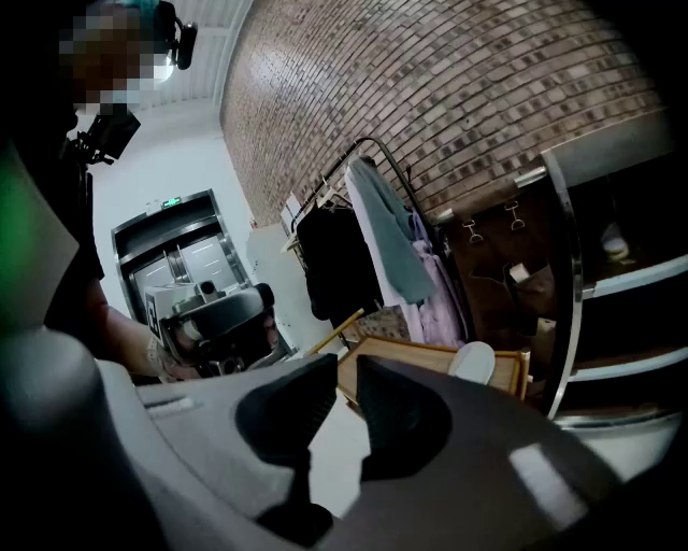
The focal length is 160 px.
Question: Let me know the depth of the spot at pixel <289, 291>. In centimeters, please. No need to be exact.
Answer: 187 cm

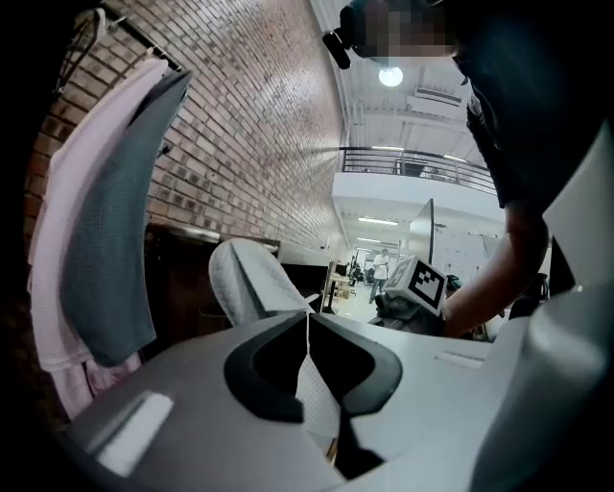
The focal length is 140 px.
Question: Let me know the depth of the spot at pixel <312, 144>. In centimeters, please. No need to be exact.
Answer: 177 cm

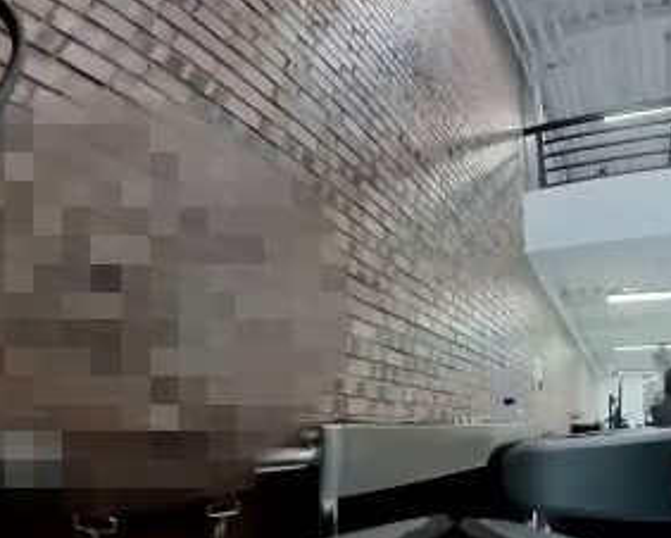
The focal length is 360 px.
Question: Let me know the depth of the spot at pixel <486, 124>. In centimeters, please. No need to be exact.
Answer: 245 cm

